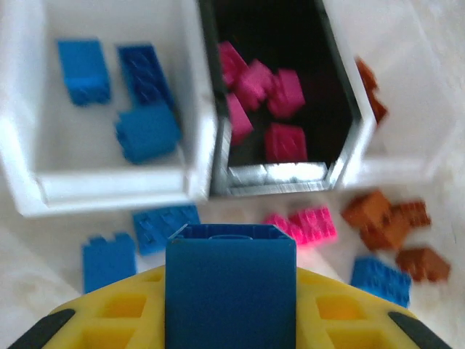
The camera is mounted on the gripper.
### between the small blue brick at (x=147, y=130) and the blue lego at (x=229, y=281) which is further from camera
The small blue brick is further away.

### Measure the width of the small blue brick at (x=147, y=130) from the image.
Somewhere near 46 mm.

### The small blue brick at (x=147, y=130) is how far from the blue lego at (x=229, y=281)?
~173 mm

